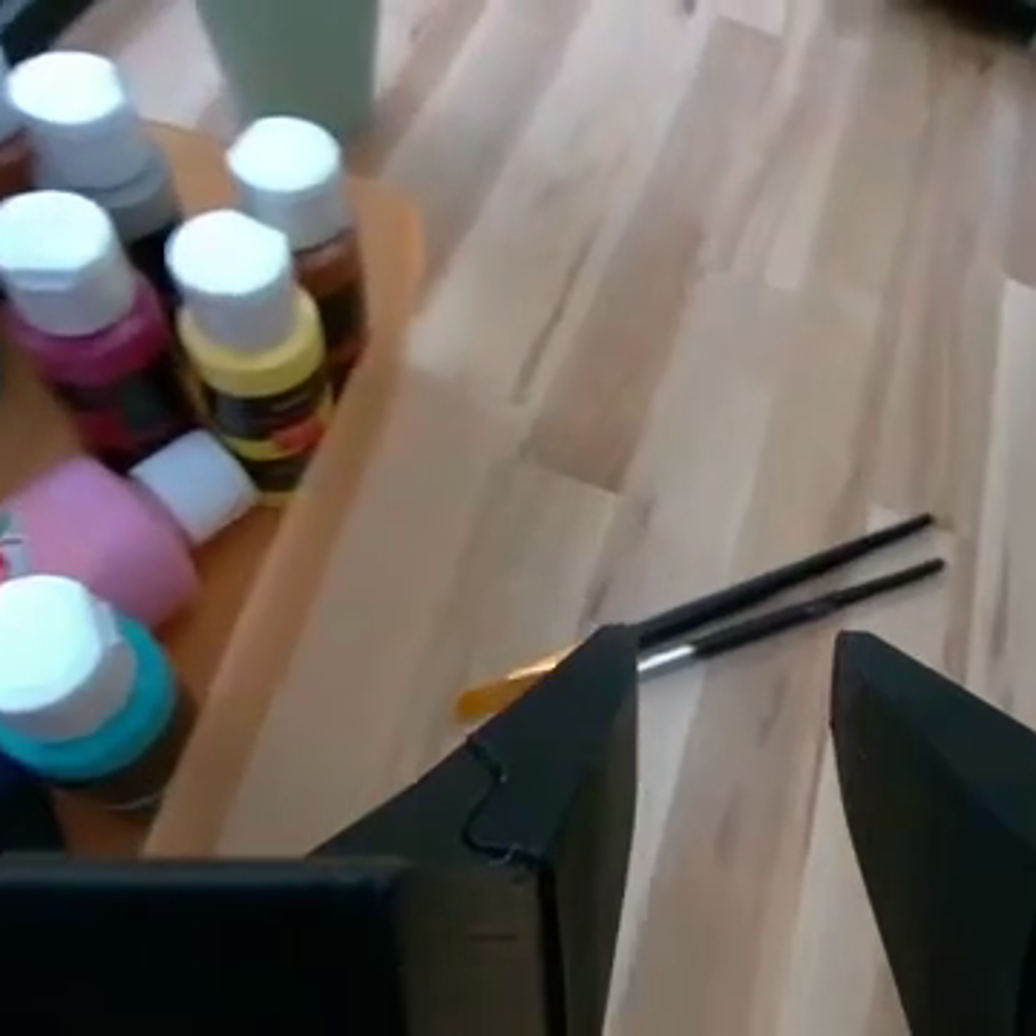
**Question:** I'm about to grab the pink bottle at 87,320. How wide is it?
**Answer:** Somewhere near 3.2 centimetres.

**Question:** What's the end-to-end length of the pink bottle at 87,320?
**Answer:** It's about 6.9 centimetres long.

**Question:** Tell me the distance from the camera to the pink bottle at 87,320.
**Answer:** Approximately 22.0 centimetres.

